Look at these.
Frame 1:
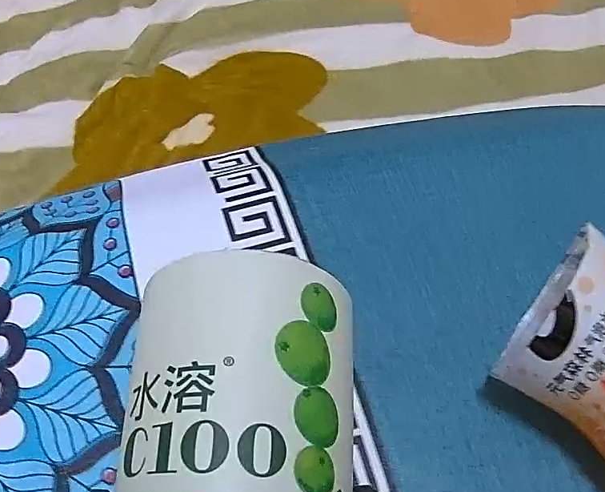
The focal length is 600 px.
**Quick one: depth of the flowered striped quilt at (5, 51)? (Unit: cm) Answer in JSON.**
{"result_cm": 61.9}

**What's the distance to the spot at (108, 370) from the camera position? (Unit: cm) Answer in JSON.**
{"result_cm": 19.5}

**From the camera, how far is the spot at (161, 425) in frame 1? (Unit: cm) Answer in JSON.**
{"result_cm": 12.3}

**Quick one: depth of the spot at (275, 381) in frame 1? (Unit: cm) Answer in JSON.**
{"result_cm": 12.8}

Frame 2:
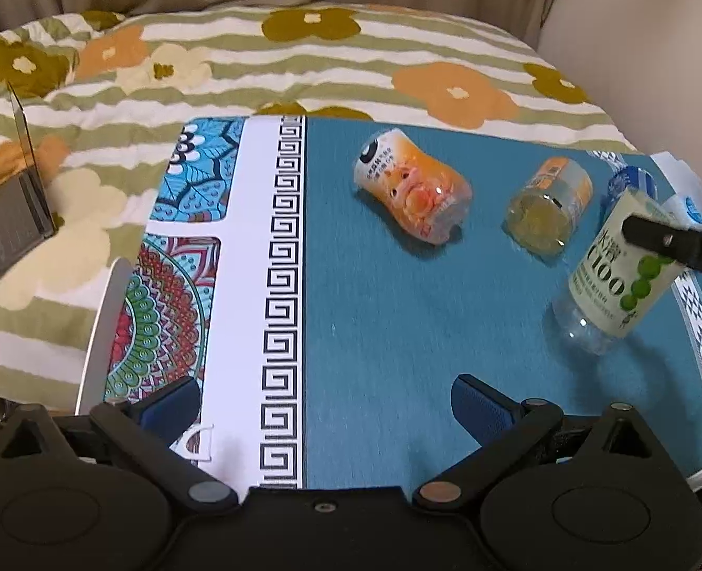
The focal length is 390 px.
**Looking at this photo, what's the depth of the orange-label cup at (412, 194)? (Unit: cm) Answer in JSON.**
{"result_cm": 27.0}

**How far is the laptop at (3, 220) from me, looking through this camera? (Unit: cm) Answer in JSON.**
{"result_cm": 48.4}

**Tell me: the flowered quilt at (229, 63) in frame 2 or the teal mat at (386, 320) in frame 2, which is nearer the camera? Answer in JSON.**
{"result": "teal mat"}

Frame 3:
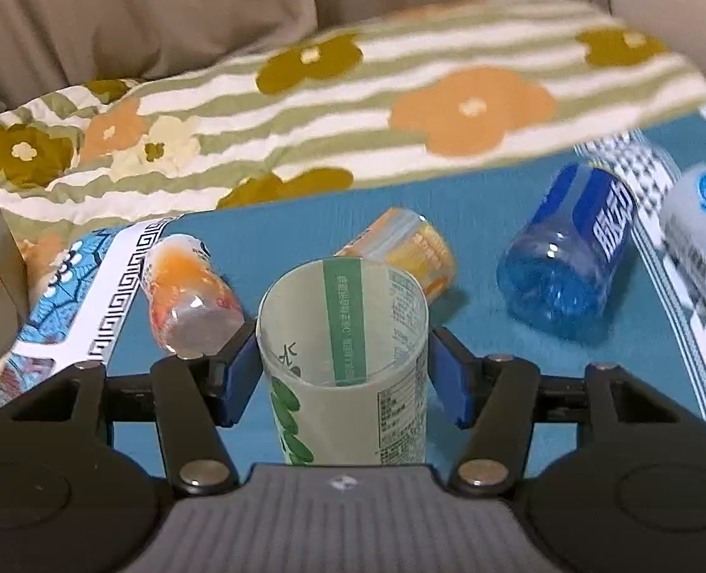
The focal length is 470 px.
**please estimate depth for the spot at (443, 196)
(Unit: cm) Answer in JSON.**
{"result_cm": 36.5}

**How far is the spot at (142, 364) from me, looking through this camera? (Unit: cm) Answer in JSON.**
{"result_cm": 32.5}

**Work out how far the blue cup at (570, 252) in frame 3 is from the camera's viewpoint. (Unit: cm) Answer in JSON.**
{"result_cm": 22.2}

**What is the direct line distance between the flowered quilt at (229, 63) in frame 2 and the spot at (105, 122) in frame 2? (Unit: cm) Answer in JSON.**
{"result_cm": 32.7}

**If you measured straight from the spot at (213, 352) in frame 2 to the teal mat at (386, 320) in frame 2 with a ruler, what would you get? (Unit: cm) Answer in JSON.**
{"result_cm": 11.9}

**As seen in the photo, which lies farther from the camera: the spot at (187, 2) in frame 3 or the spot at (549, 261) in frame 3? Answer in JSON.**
{"result": "spot at (187, 2) in frame 3"}

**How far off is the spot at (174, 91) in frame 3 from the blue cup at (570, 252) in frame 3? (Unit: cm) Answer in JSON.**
{"result_cm": 116.1}

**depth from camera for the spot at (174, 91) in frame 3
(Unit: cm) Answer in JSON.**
{"result_cm": 110.2}

